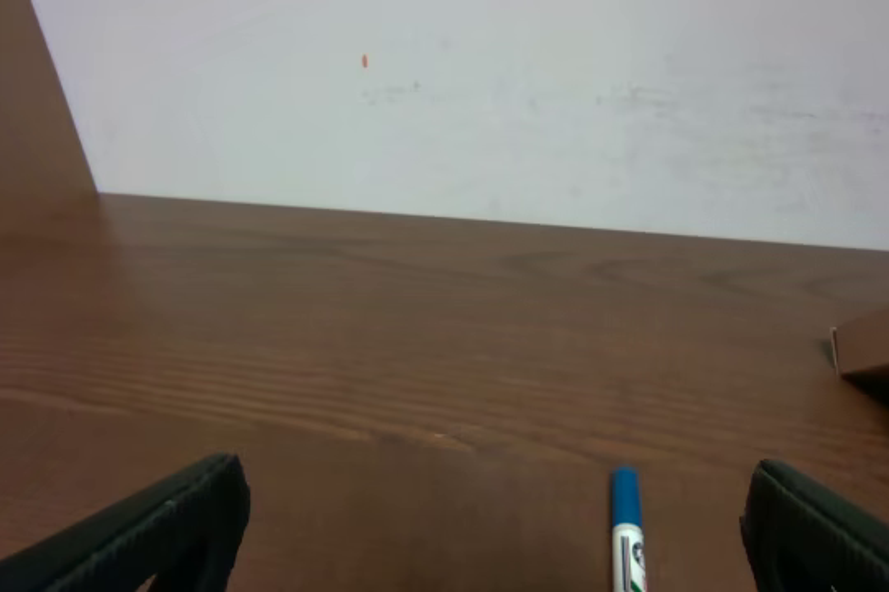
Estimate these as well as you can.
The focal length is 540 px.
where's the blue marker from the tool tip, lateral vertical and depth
right 6.7 cm / down 14.7 cm / forward 10.9 cm
